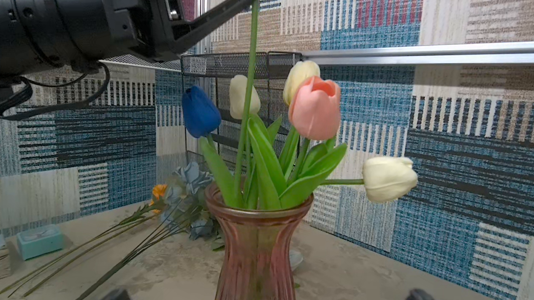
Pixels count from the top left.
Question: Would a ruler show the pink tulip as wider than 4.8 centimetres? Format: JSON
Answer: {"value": false}

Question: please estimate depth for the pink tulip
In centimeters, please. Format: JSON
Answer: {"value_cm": 17.8}

